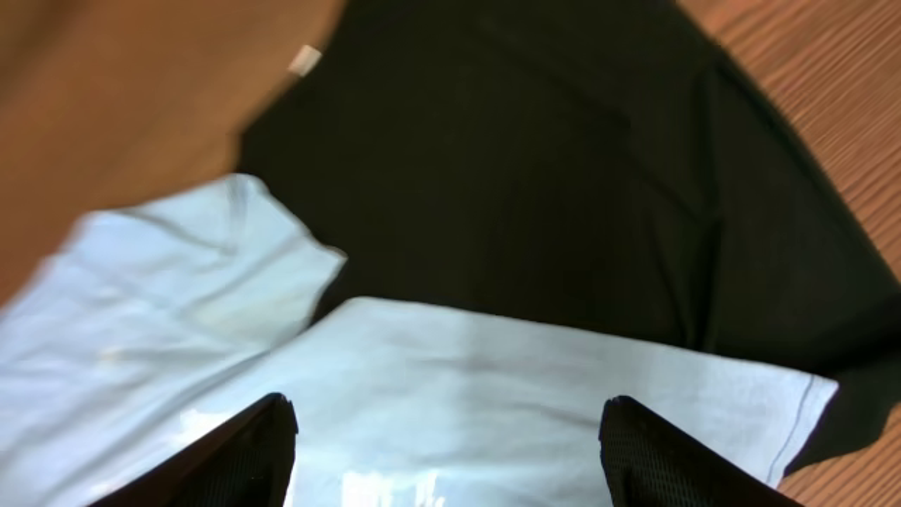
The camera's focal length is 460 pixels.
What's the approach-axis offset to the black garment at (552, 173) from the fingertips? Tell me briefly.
269 mm ahead.
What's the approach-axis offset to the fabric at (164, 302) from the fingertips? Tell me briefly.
250 mm ahead.
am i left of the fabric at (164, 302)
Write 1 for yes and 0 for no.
0
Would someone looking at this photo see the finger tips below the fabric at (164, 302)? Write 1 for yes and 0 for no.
1.
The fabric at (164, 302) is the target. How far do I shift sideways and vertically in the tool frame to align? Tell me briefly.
Shift 235 mm left and 122 mm down.
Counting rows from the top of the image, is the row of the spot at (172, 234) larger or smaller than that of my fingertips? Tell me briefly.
The row number is smaller for the spot at (172, 234).
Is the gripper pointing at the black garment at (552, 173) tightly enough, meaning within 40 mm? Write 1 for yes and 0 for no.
0
